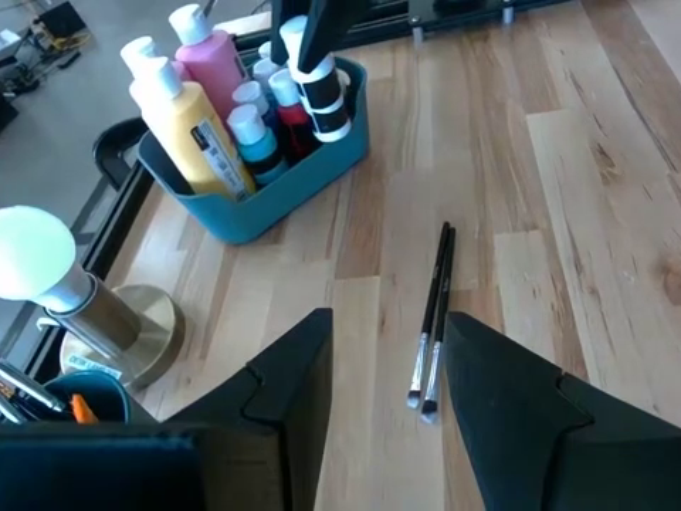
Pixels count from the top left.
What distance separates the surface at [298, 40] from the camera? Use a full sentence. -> The surface at [298, 40] appears at a camera distance of 33.5 cm.
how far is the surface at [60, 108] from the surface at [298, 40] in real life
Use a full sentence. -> The direct distance between the surface at [298, 40] and the surface at [60, 108] works out to 332.1 cm.
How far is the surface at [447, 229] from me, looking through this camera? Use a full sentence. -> The surface at [447, 229] has a depth from the camera of 37.0 cm.
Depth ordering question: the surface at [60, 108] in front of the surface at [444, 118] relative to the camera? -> no
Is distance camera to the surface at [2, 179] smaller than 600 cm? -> yes
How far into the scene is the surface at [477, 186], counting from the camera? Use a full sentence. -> The surface at [477, 186] is at a depth of 39.4 cm.
